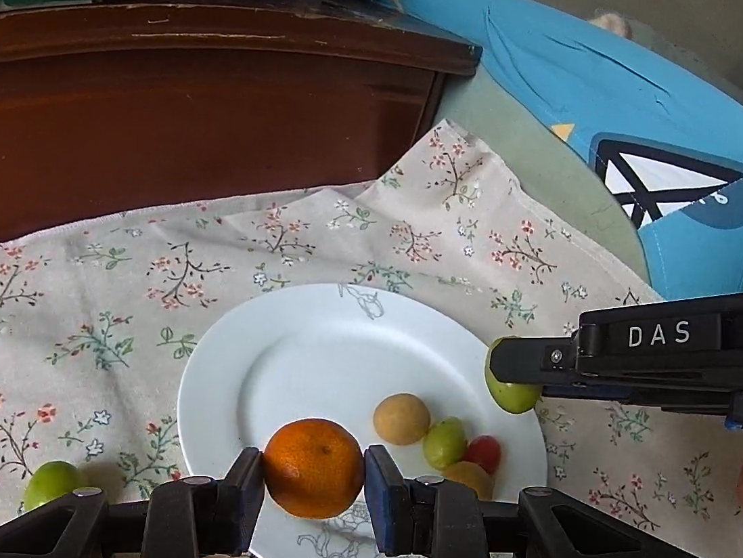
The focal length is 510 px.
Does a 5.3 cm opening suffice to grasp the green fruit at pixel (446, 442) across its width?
yes
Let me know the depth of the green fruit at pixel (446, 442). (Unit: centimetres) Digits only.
24.5
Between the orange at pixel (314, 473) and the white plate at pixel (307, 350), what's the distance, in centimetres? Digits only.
16.4
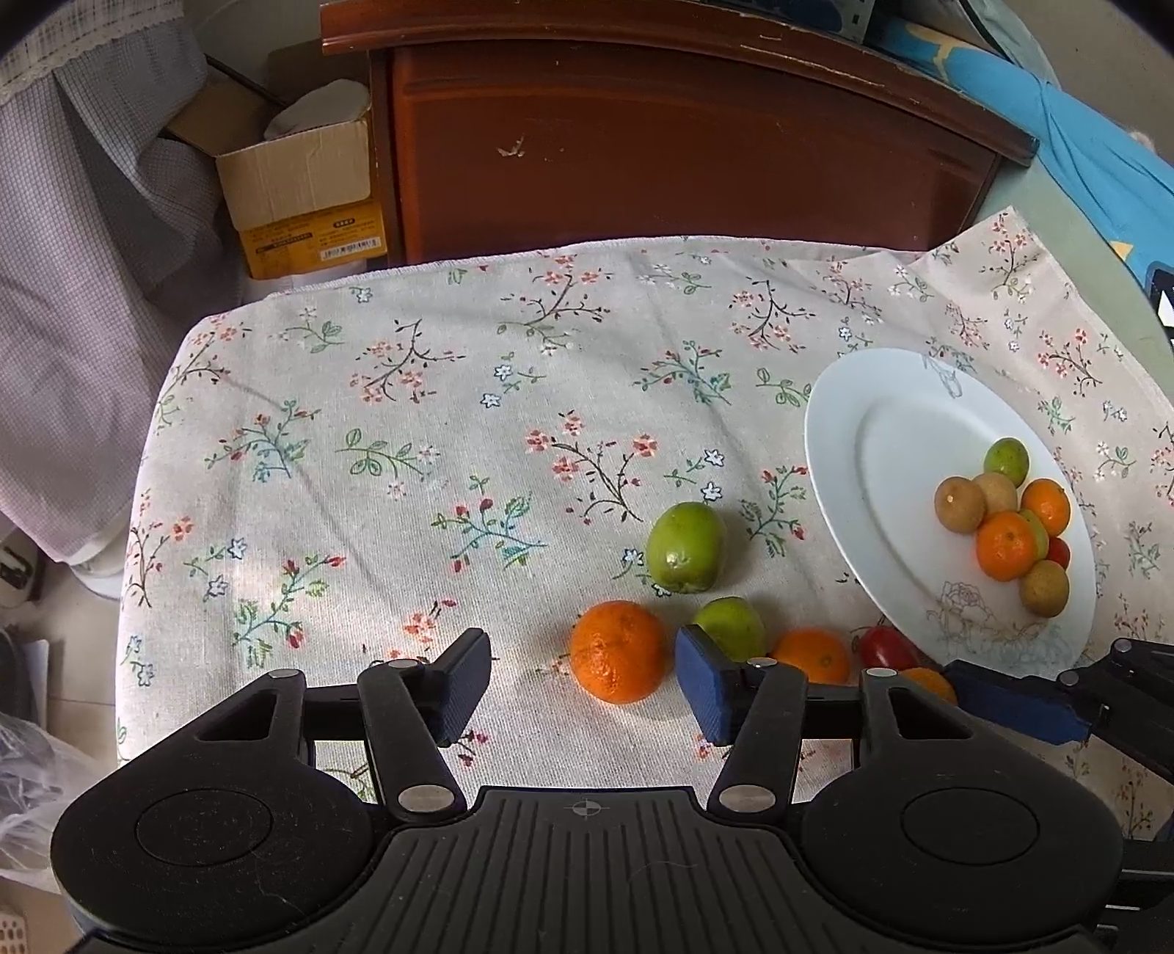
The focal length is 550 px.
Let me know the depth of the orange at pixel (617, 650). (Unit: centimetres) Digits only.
16.2
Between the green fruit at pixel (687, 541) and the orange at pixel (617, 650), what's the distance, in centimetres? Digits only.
4.5
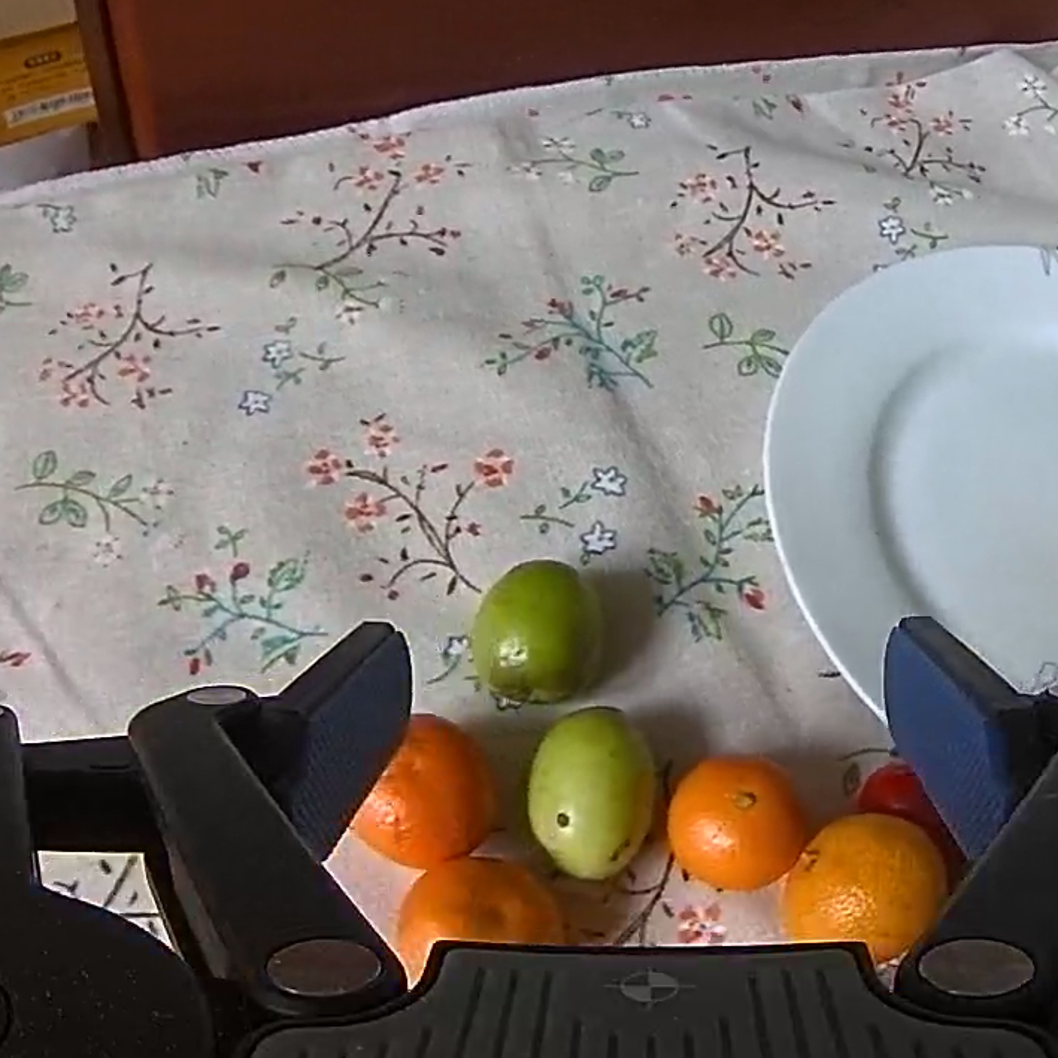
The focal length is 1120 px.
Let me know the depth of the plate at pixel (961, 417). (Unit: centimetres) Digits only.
31.9
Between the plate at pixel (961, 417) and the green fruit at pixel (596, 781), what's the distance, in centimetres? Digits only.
16.1
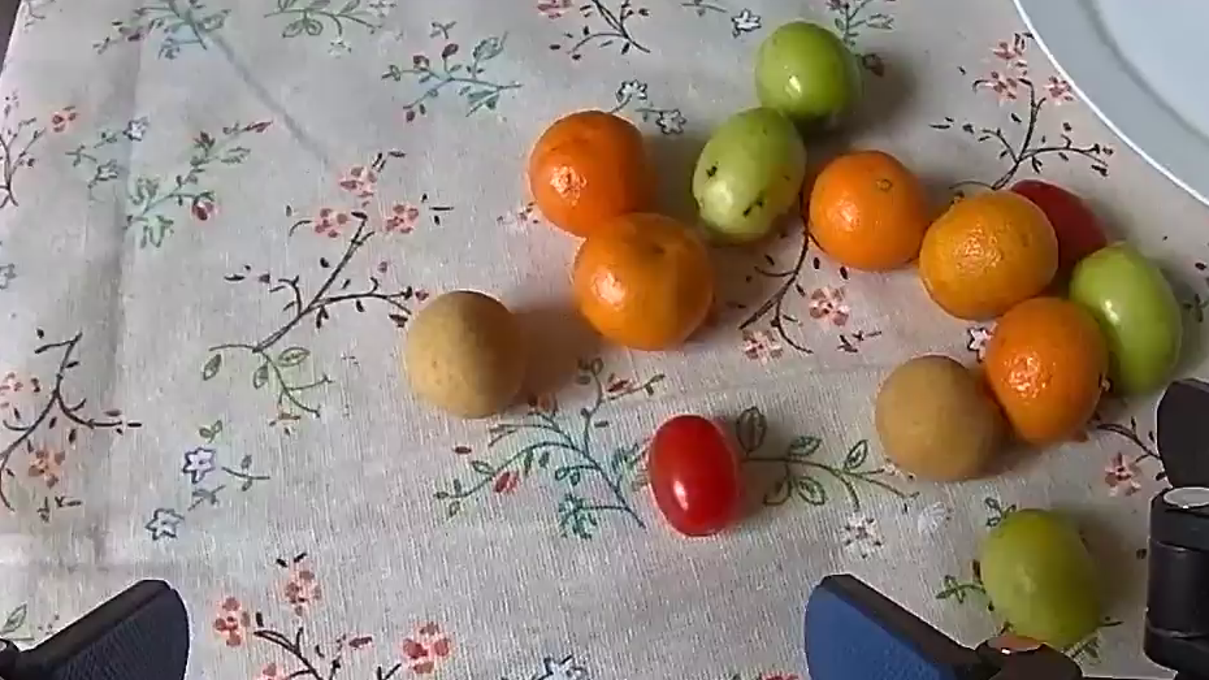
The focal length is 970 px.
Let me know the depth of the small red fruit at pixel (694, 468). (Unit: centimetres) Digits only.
19.9
